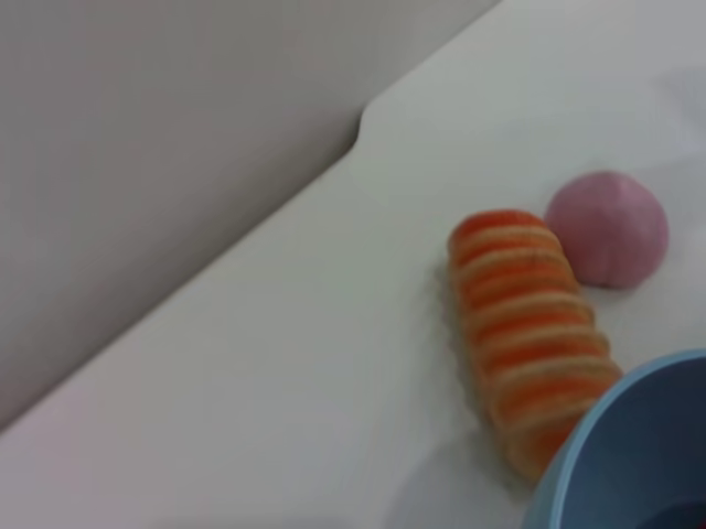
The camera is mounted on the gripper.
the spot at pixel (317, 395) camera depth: 32.6 centimetres
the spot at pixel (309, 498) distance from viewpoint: 29.2 centimetres
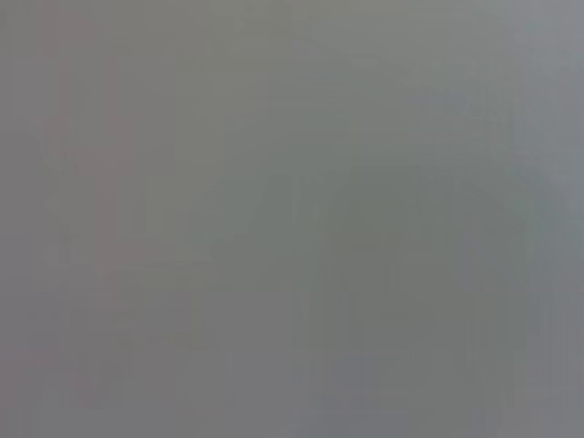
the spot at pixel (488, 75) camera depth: 42.5 centimetres
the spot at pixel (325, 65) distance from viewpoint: 38.6 centimetres
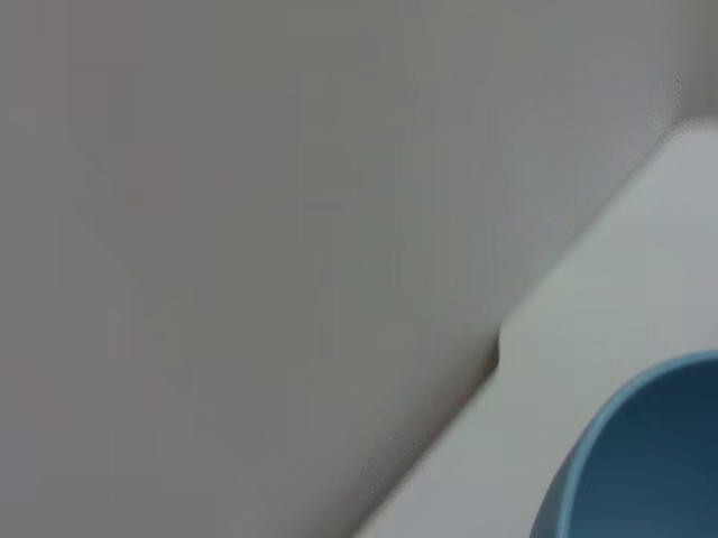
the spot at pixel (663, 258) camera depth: 55.6 centimetres
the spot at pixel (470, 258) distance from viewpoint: 48.1 centimetres
